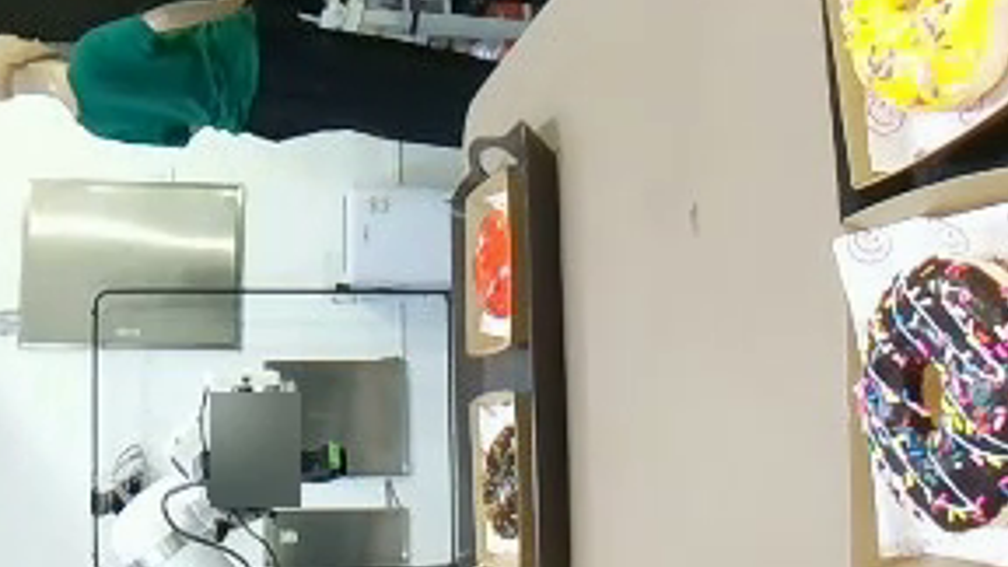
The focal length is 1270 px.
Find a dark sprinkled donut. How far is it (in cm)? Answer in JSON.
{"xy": [953, 449], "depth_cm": 40.3}
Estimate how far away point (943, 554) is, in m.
0.42
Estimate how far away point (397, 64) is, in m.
3.06
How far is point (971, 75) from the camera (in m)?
0.40
